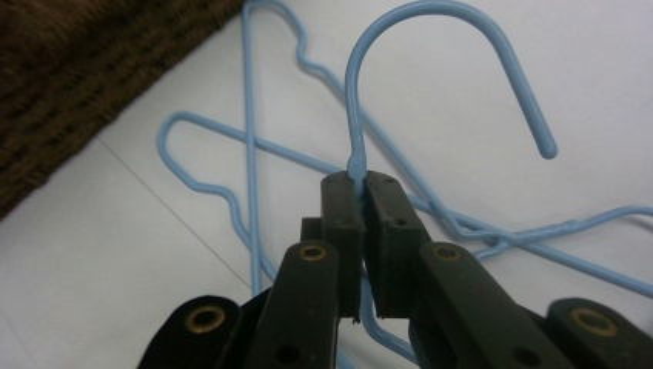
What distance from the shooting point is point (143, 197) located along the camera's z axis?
0.620ft

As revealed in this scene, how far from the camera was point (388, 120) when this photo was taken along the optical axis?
7.70 inches

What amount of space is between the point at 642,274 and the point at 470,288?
0.486ft

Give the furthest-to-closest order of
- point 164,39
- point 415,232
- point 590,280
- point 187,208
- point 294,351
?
1. point 164,39
2. point 187,208
3. point 590,280
4. point 415,232
5. point 294,351

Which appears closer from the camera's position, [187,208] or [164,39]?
[187,208]

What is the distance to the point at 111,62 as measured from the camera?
0.629 feet

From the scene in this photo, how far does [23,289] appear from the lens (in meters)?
0.172

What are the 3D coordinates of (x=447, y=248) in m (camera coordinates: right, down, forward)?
(0.027, 0.014, 0.074)

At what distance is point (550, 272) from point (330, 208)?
127mm

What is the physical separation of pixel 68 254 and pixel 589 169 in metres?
0.279

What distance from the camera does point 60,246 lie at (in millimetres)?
181

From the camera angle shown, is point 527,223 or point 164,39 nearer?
point 527,223

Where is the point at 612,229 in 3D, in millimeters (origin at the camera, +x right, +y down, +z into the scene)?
(138, 22, 159)

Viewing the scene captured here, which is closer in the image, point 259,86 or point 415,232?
point 415,232

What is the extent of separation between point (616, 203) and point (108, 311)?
0.257 meters

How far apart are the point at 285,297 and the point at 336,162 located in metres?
0.133

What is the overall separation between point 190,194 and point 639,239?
22.7cm

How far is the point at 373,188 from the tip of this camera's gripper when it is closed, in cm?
1.5

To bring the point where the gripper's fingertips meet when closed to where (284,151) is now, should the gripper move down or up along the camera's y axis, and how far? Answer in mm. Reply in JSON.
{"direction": "up", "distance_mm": 27}

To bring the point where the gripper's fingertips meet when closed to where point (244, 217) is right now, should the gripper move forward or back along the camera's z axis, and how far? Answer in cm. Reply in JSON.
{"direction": "forward", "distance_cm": 6.6}

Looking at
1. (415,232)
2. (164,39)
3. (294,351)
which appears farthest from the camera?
(164,39)

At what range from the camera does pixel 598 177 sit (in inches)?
6.70

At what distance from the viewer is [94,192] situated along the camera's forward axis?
193 mm

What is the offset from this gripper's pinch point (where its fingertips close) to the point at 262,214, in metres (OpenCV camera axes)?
(-0.042, 0.008, 0.066)

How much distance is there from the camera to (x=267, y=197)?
0.598 ft

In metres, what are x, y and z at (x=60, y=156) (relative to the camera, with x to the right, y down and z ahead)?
(-0.155, -0.017, 0.195)

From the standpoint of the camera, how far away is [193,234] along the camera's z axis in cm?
17.7
